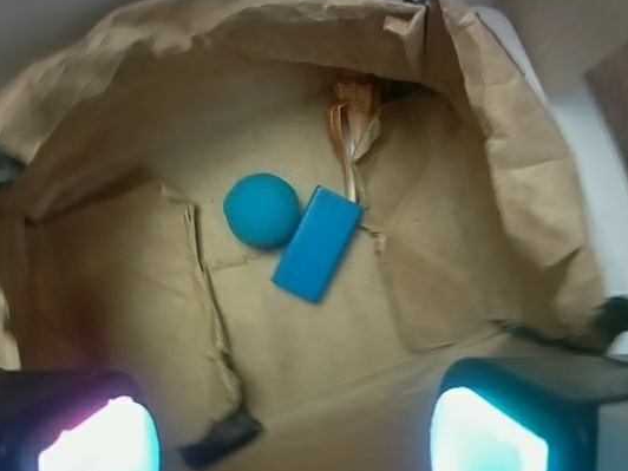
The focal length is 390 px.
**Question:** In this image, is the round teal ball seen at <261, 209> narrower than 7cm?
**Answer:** Yes.

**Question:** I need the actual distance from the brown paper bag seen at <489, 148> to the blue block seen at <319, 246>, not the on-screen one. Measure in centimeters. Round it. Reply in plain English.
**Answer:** The actual distance between the brown paper bag seen at <489, 148> and the blue block seen at <319, 246> is close to 10cm.

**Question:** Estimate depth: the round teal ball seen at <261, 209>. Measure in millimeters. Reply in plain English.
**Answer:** Measured from the camera, the round teal ball seen at <261, 209> is 213mm away.

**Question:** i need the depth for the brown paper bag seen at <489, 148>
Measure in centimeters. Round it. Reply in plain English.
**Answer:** From where the picture was taken, the brown paper bag seen at <489, 148> is about 14cm away.

